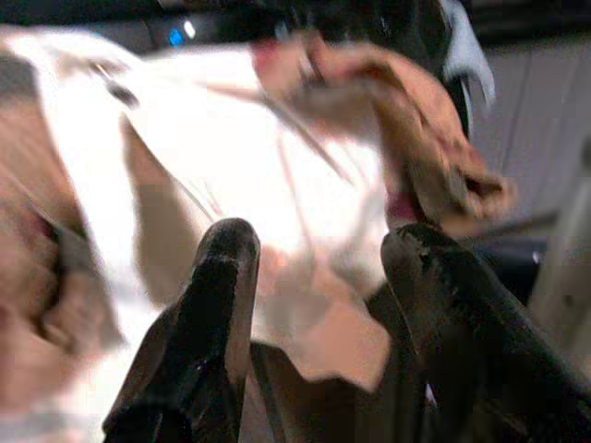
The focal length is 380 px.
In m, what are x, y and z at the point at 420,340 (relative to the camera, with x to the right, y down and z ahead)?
(0.025, 0.024, 0.074)

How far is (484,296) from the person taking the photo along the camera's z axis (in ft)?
0.207

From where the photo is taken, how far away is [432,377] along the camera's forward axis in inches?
2.66

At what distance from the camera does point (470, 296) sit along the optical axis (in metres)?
0.065

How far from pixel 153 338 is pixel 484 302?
0.179ft

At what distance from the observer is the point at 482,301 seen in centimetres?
6.3

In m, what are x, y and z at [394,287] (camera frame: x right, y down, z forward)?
(0.024, 0.017, 0.091)

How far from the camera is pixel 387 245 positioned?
0.313 feet

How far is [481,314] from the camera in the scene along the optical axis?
0.061 metres

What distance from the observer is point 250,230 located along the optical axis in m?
0.082

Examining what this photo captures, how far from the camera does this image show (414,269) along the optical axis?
8.0cm

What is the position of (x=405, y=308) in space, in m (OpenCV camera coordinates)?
(0.025, 0.021, 0.085)

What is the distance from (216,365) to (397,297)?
5.1 cm

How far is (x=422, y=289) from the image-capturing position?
76mm
